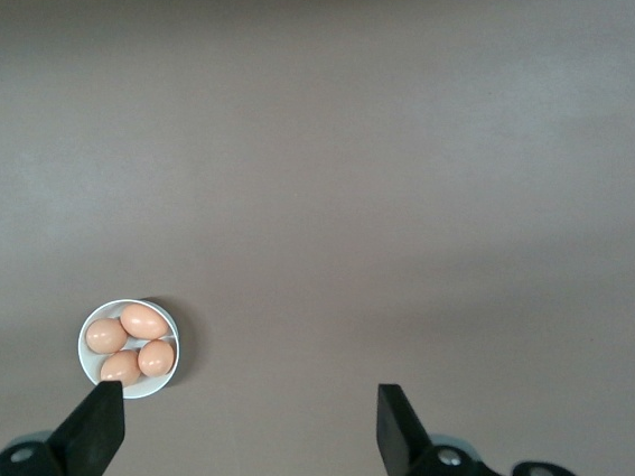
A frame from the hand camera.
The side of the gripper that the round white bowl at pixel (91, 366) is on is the left.
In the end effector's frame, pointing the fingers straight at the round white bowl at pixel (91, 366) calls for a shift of 21 centimetres to the left and 13 centimetres down.
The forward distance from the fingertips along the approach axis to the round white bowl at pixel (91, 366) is 33 centimetres.
